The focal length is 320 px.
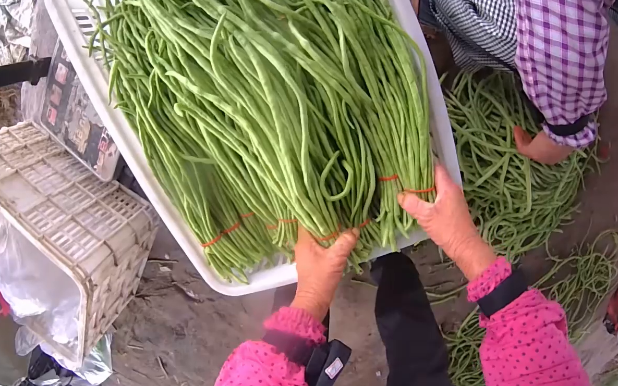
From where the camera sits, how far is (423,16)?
0.552 m

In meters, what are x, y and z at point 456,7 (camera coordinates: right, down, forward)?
(0.198, -0.242, 0.337)

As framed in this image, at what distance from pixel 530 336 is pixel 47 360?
80.13 inches

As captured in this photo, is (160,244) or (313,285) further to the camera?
(160,244)

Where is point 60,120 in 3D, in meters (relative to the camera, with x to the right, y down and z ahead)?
(-0.622, -0.197, 0.619)

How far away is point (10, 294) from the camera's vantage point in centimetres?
47.0

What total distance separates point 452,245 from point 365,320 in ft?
2.280

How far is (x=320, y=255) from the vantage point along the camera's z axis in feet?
1.255

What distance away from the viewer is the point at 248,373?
298mm

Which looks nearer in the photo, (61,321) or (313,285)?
(313,285)

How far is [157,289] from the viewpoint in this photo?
3.090ft

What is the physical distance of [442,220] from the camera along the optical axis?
333 millimetres

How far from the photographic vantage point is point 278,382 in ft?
0.948

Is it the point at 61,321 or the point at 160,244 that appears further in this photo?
the point at 160,244

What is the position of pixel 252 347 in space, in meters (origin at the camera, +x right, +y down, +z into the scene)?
(-0.058, 0.165, 0.311)

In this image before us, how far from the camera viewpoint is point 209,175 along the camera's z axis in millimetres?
452

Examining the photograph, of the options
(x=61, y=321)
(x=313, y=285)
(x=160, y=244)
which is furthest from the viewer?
(x=160, y=244)

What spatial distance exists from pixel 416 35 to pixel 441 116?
0.104 meters

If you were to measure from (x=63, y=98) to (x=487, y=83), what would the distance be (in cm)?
96.8

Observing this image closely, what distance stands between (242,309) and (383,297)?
20.15 inches

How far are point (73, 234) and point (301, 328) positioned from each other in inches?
20.98

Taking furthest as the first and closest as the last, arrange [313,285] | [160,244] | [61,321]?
[160,244]
[61,321]
[313,285]

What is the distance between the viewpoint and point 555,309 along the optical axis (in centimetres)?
24.5
